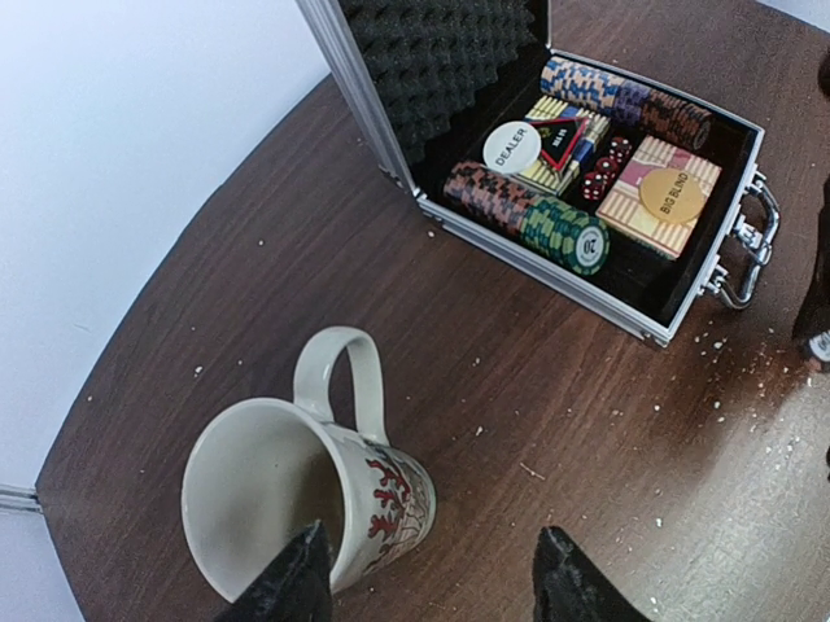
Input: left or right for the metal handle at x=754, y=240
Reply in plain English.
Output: Right, that's it.
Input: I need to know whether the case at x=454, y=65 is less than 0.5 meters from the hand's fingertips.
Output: Yes
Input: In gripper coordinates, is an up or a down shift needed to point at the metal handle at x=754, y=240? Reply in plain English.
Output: In the gripper frame, pointing straight at the metal handle at x=754, y=240 requires the gripper to move up.
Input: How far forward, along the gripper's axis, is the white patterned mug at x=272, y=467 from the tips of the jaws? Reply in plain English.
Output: Estimated 0.11 meters.
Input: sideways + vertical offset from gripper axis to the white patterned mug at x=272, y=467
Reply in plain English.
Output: The gripper should go 0.09 meters to the left and 0.08 meters down.
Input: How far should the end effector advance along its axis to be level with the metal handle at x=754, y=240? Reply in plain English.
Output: Something like 0.18 meters.
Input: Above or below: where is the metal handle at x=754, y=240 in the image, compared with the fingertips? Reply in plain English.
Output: In the image, the metal handle at x=754, y=240 is above the fingertips.
